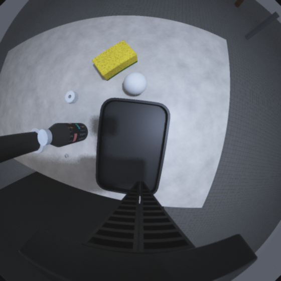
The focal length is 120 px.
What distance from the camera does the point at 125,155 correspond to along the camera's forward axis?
1.034ft

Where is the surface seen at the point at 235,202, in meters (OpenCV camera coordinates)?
(1.221, 0.796, 1.069)

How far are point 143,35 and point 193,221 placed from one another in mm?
1654

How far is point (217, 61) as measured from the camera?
271mm

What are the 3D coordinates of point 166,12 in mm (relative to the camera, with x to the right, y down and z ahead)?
(299, -1475, 811)

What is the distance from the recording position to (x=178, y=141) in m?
0.308

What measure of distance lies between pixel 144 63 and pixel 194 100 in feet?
0.561

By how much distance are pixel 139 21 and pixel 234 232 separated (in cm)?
264.2

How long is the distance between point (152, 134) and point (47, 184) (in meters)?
0.977

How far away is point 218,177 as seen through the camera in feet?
3.386

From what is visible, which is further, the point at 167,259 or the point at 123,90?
the point at 123,90

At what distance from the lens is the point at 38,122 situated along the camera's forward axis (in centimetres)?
31.6

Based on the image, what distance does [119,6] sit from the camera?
31.87 inches

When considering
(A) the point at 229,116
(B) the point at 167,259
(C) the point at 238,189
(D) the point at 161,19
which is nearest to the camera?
(B) the point at 167,259

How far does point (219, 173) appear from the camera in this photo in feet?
3.361

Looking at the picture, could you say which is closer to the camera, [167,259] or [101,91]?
[167,259]

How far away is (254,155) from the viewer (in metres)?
0.985

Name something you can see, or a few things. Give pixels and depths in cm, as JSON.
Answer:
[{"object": "nut", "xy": [65, 156], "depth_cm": 32.3}, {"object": "bottle", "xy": [62, 134], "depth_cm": 20.5}, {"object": "ball", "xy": [135, 83], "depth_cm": 24.1}, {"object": "sponge", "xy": [115, 60], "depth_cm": 24.7}, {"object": "gear", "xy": [73, 97], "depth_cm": 28.3}, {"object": "tray", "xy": [131, 144], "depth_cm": 31.1}]
